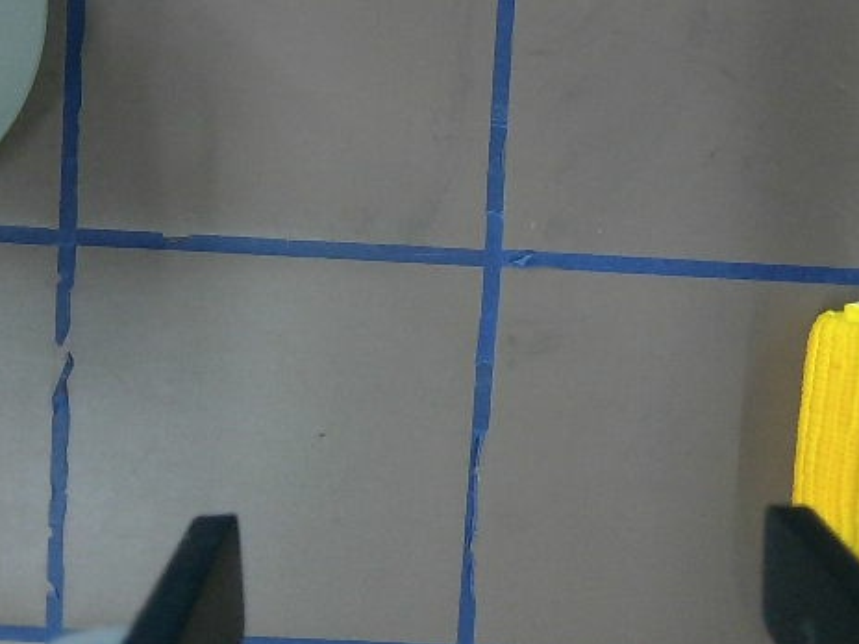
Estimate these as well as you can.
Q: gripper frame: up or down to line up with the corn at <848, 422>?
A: down
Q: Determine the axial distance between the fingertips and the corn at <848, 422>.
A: approx. 30.2 cm
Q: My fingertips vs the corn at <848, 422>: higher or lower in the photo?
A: lower
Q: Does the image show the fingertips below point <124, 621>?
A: no
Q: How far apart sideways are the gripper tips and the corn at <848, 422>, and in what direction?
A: 21.1 cm right
